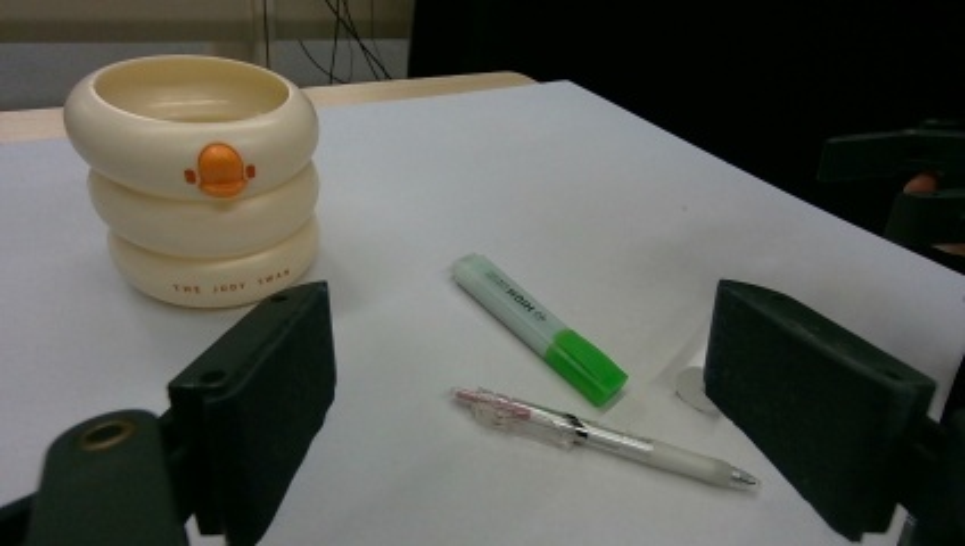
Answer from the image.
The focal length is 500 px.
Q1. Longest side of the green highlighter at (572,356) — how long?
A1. roughly 4.7 inches

